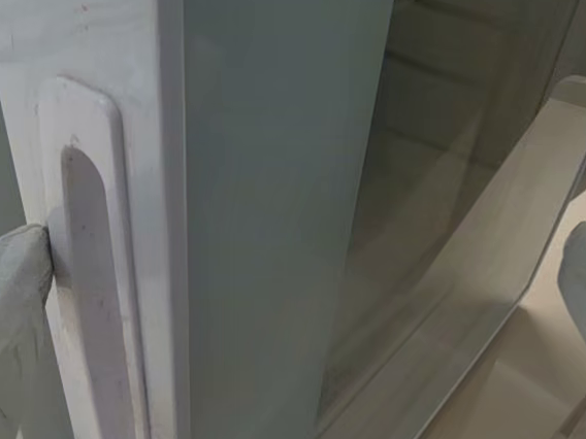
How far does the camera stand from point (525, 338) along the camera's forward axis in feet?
1.654

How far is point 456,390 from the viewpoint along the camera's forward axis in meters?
0.457

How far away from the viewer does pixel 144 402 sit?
0.488 feet

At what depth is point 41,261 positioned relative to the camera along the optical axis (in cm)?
14.0

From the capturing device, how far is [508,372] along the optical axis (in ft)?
1.562

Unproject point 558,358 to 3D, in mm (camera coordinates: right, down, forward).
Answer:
(193, 102, 492)

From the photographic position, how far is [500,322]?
1.630 ft

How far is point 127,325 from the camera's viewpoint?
13.5cm

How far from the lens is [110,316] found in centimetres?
13.8

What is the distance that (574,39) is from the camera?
1.172 feet
